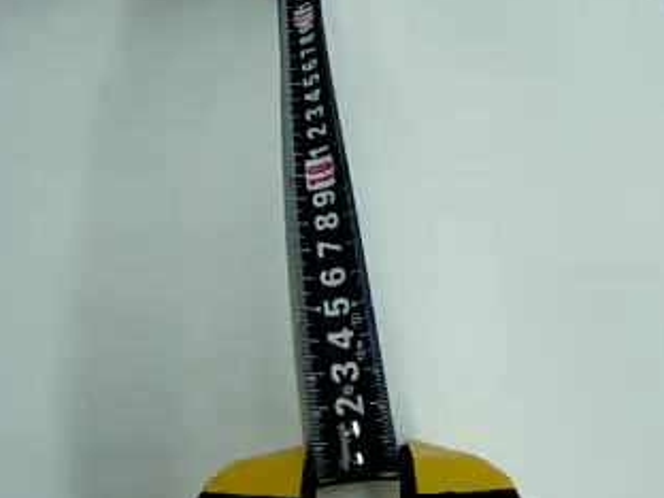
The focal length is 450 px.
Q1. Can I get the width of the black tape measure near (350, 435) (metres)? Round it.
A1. 0.02 metres

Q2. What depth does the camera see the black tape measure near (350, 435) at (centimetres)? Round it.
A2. 11 centimetres

